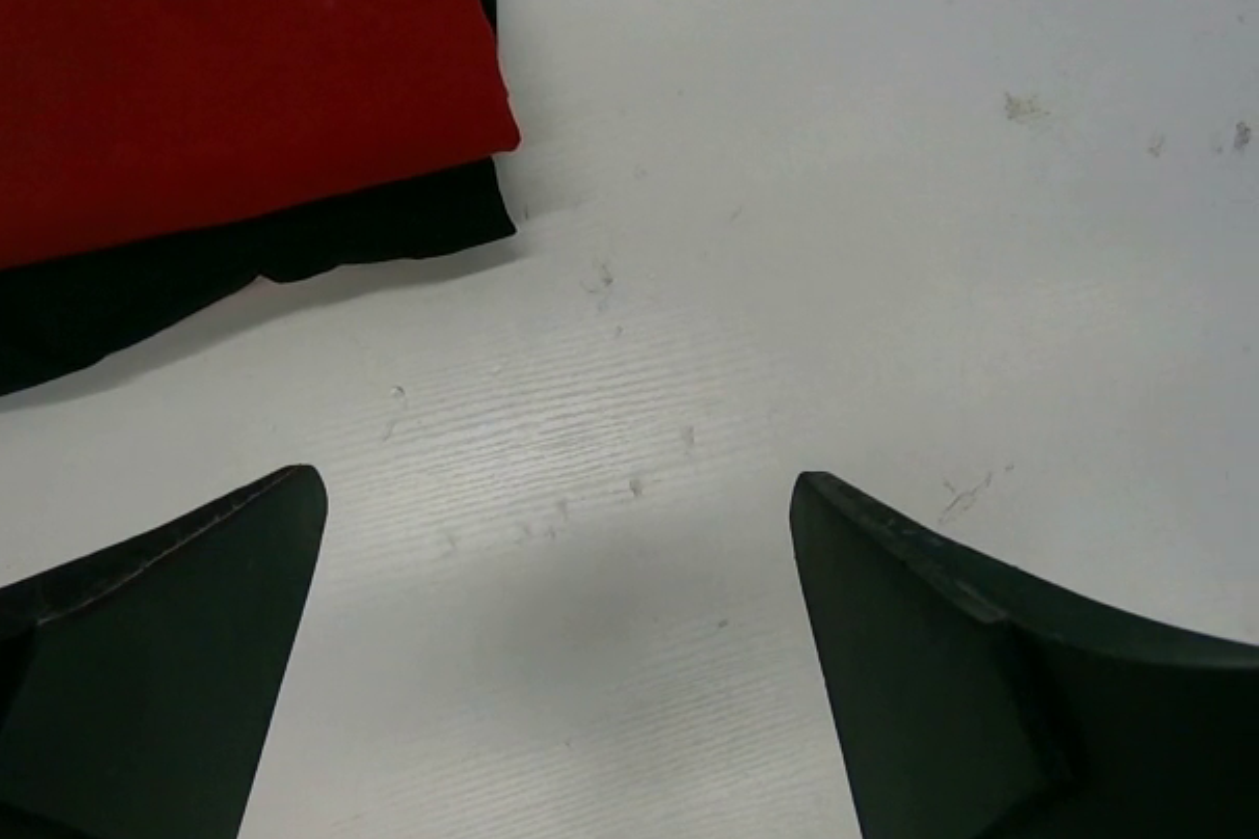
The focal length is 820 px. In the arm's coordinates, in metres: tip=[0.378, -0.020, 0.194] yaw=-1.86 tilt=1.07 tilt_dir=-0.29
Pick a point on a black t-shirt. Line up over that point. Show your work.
Black t-shirt: at (140, 308)
Spot straight below the gripper: (568, 520)
Error right in the picture ≈ -0.155 m
Error up in the picture ≈ 0.073 m
Picture right, in the arm's axes = (cos(yaw), sin(yaw)) = (cos(-1.86), sin(-1.86)) = (-0.285, -0.958)
Picture up, in the arm's axes = (-sin(yaw), cos(yaw)) = (0.958, -0.285)
Move = error right × picture right + error up × picture up = -0.155 × (-0.285, -0.958) + 0.073 × (0.958, -0.285) = (0.114, 0.128) m
Target = tip + move = (0.378, -0.020) + (0.114, 0.128) = (0.492, 0.108) m
Length of the move = √(0.114² + 0.128²) = 0.171 m
Lined up before moving (within 0.02 m)? 0.171 ≥ 0.02, so no
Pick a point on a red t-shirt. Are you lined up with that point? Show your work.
Red t-shirt: at (202, 50)
Spot straight below the gripper: (568, 520)
Error right in the picture ≈ -0.118 m
Error up in the picture ≈ 0.145 m
Picture right, in the arm's axes = (cos(yaw), sin(yaw)) = (cos(-1.86), sin(-1.86)) = (-0.285, -0.958)
Picture up, in the arm's axes = (-sin(yaw), cos(yaw)) = (0.958, -0.285)
Move = error right × picture right + error up × picture up = -0.118 × (-0.285, -0.958) + 0.145 × (0.958, -0.285) = (0.173, 0.072) m
Target = tip + move = (0.378, -0.020) + (0.173, 0.072) = (0.551, 0.052) m
Length of the move = √(0.173² + 0.072²) = 0.187 m
Lined up (within 0.02 m)? 0.187 ≥ 0.02, so no
